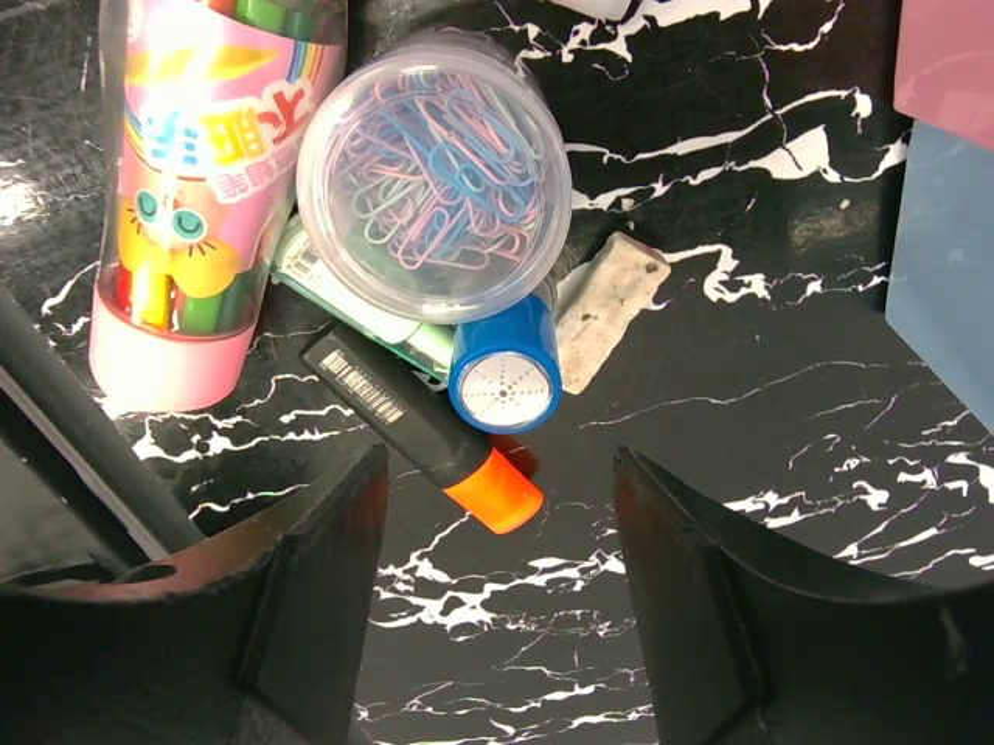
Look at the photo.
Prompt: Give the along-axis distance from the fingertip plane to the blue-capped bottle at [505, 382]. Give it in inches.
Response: 0.4 inches.

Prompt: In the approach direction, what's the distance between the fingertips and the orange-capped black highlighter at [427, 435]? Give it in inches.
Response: 1.7 inches.

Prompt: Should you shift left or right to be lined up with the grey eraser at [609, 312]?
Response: Right.

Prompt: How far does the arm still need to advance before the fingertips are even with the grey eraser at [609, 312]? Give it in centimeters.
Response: 5.9 centimeters.

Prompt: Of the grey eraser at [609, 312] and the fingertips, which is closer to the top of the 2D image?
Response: The grey eraser at [609, 312].

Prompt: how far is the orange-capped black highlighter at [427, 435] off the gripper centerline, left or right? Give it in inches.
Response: Left by 1.0 inches.

